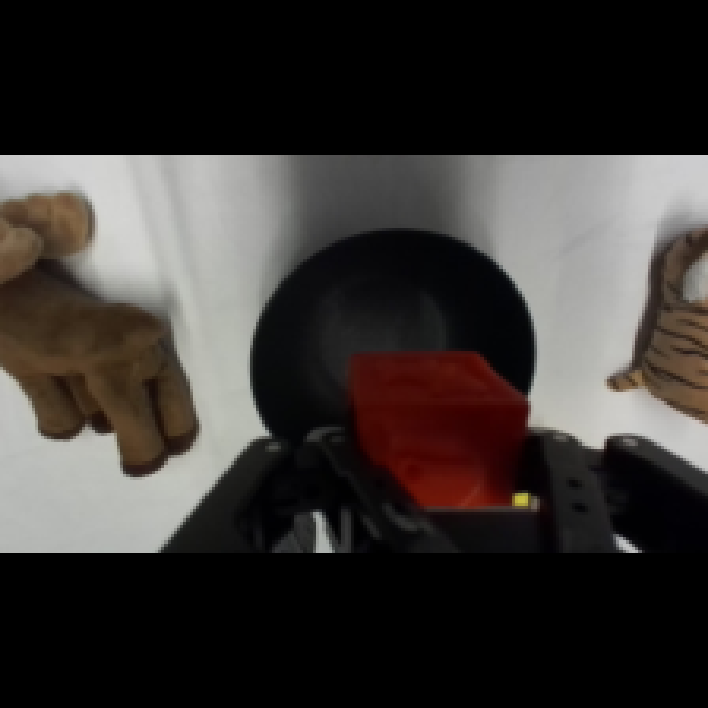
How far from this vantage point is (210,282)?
27.4cm

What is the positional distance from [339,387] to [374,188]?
0.146 meters

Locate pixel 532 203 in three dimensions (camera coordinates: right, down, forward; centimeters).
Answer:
(12.1, -10.6, 26.1)

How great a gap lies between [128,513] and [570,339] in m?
0.409

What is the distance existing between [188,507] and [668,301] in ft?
1.374

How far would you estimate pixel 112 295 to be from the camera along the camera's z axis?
0.906 feet

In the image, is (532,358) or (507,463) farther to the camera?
(532,358)

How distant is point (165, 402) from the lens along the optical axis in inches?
11.00

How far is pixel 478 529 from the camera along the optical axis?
8.2cm

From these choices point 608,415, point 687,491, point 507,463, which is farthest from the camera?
point 608,415

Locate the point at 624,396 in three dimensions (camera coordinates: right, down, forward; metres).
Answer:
(0.223, 0.032, 0.317)

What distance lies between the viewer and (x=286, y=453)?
0.358 ft

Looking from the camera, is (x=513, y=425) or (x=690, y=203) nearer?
(x=513, y=425)

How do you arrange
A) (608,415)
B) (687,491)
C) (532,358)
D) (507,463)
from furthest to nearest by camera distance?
(608,415) → (532,358) → (507,463) → (687,491)

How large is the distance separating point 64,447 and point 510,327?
363 millimetres

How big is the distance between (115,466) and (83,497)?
4.9 centimetres

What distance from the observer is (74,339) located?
234mm

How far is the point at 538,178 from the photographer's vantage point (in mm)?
255

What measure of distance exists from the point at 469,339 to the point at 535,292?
0.063 m

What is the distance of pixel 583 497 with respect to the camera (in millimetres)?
83

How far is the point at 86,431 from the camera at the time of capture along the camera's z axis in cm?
31.6

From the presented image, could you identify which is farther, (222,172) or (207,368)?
(207,368)

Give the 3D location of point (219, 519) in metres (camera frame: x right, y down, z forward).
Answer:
(-0.030, 0.035, 0.084)
